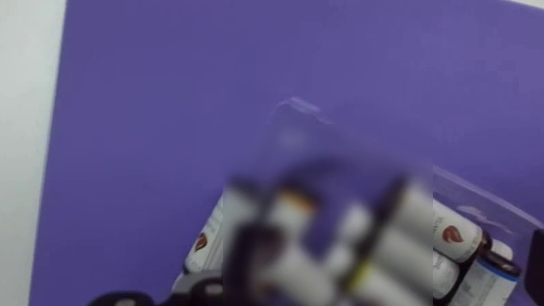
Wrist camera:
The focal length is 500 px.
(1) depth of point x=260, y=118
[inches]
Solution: 11.7 inches
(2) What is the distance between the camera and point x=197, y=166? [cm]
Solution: 30.6 centimetres
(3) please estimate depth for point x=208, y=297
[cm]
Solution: 11.1 centimetres
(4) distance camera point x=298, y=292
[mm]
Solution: 270 millimetres
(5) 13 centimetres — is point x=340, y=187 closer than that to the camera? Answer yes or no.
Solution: no
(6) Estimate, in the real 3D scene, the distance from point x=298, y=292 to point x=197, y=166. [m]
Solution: 0.097 metres
